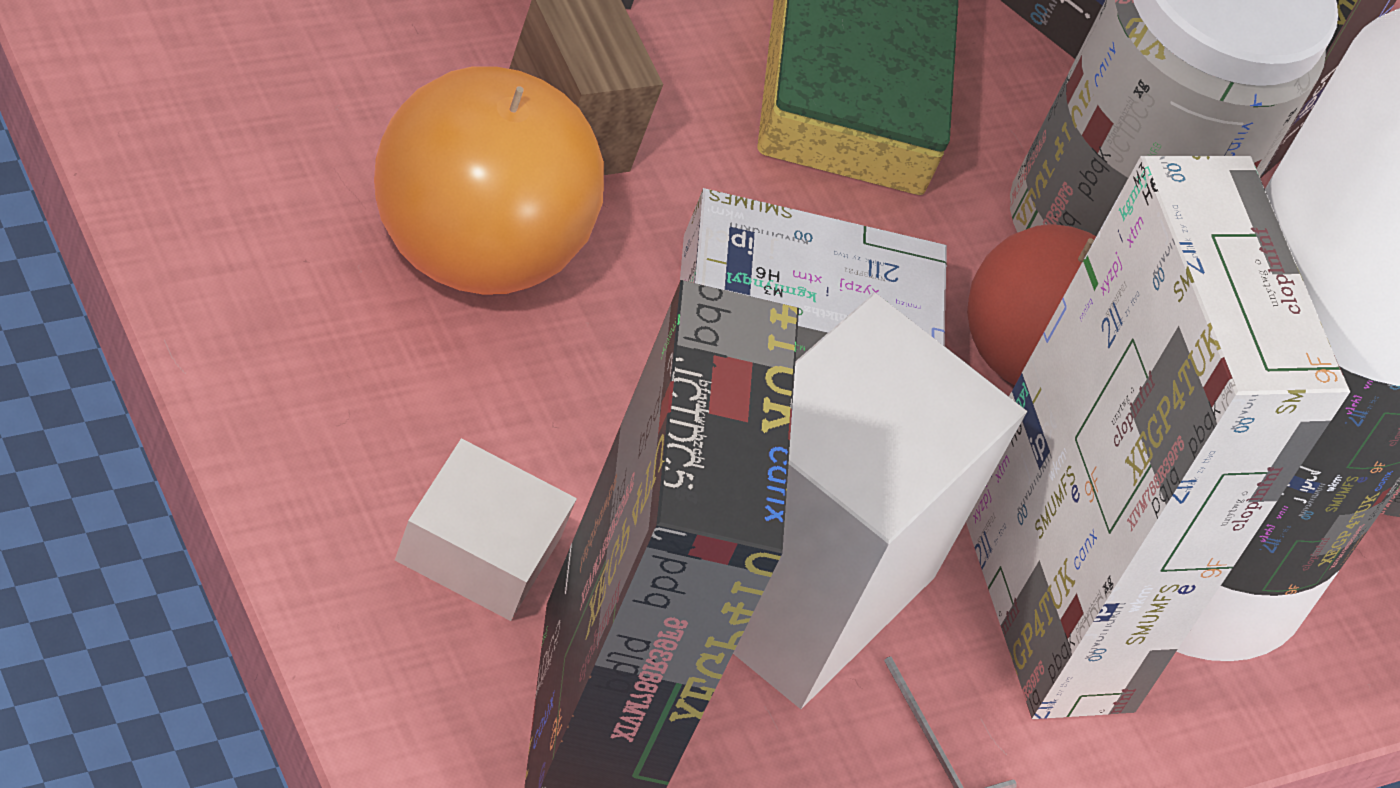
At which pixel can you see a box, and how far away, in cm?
[669,547], 95.0 cm

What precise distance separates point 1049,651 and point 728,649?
186mm

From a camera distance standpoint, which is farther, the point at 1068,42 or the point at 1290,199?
the point at 1068,42

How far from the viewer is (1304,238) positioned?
1.055 metres

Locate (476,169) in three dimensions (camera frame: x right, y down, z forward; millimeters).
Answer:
(-74, -74, 1146)

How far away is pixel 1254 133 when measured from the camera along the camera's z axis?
3.952 feet

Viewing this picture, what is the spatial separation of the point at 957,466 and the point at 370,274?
0.760ft

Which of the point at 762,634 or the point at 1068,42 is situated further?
the point at 1068,42

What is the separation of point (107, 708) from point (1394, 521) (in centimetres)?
100.6

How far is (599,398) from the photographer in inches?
46.70

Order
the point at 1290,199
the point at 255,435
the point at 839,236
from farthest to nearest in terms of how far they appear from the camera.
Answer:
the point at 839,236, the point at 255,435, the point at 1290,199

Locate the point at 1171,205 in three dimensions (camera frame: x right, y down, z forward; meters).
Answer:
(0.144, -0.057, 1.057)

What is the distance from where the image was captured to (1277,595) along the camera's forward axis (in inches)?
45.65

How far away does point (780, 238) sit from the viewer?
1216 millimetres

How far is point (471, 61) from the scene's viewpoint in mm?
1268

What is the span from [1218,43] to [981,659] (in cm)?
22.4

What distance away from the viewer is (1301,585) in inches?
45.62

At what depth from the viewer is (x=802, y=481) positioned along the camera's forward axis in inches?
41.97
